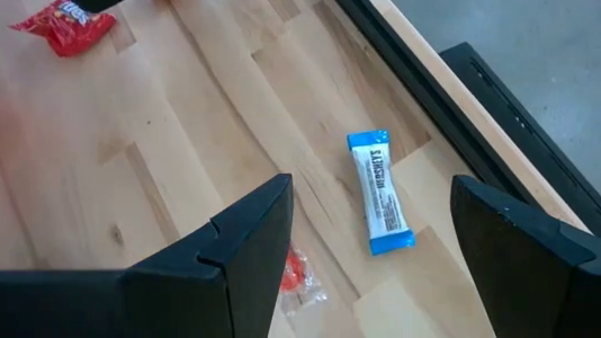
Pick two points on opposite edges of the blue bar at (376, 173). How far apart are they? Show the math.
True size ≈ 9.5 cm
Endpoints: (368, 130), (393, 251)
Size in the image = √((393 - 368)² + (251 - 130)²) = 124 px
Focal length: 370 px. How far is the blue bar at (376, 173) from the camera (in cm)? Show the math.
Distance from the camera = focal length · true size / size in the image = 370 · 9.5 / 124 = 28.3 cm
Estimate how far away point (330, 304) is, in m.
0.277
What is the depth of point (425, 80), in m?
0.307
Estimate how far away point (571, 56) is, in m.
1.186
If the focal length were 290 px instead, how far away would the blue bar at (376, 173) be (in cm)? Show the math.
Distance from the camera = focal length · true size / size in the image = 290 · 9.5 / 124 = 22.2 cm
